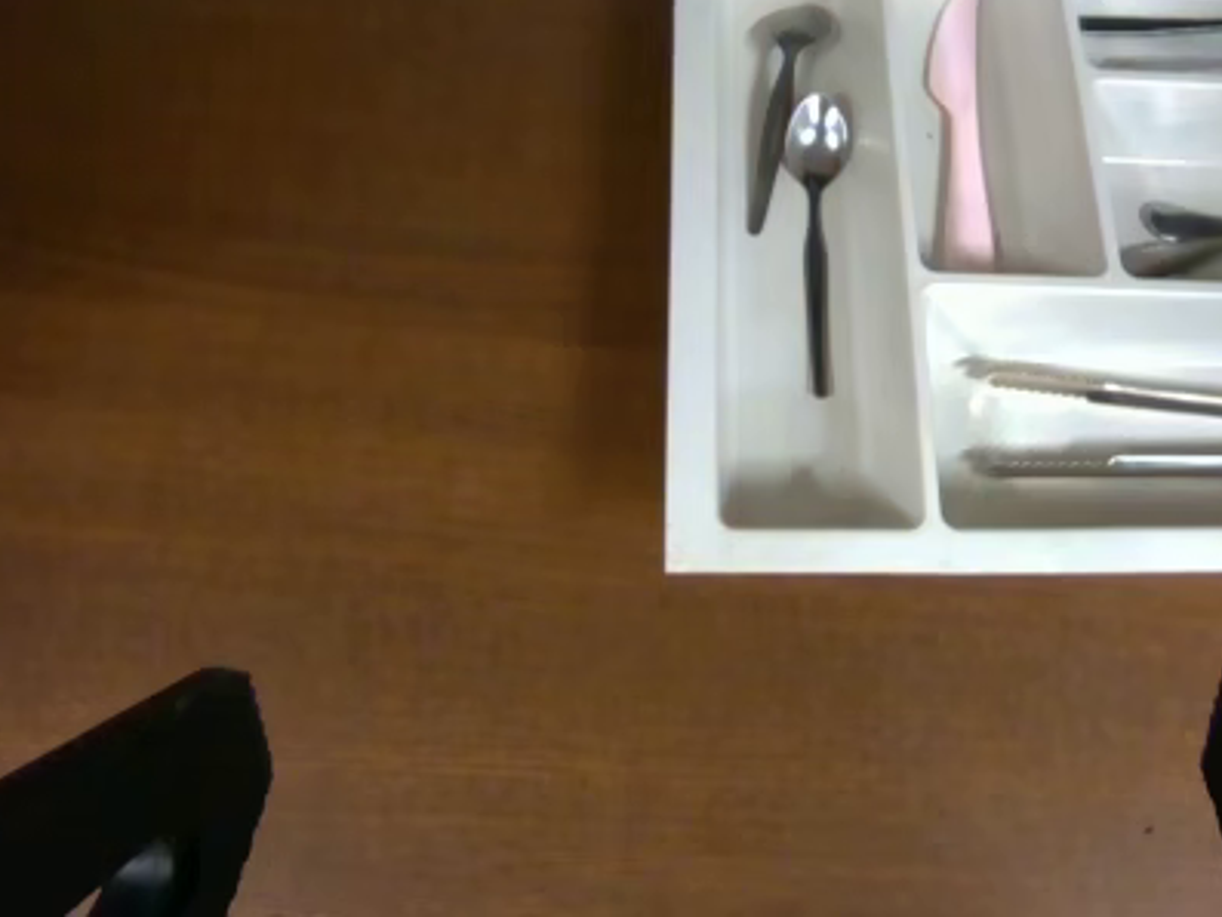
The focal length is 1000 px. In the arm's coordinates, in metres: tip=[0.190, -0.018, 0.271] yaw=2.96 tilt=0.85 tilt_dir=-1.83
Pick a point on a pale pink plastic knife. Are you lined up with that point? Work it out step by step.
Pale pink plastic knife: at (964, 238)
Spot straight below the gripper: (669, 763)
Offset right in the picture ≈ 0.122 m
Offset up in the picture ≈ 0.216 m
Picture right, in the arm's axes = (cos(yaw), sin(yaw)) = (cos(2.96), sin(2.96)) = (-0.984, 0.181)
Picture up, in the arm's axes = (-sin(yaw), cos(yaw)) = (-0.181, -0.984)
Move = offset right × picture right + offset up × picture up = 0.122 × (-0.984, 0.181) + 0.216 × (-0.181, -0.984) = (-0.159, -0.190) m
New position = tip + move = (0.190, -0.018) + (-0.159, -0.190) = (0.031, -0.208) m
Length of the move = √((-0.159)² + (-0.190)²) = 0.248 m
Lined up (within 0.02 m)? 0.248 ≥ 0.02, so no
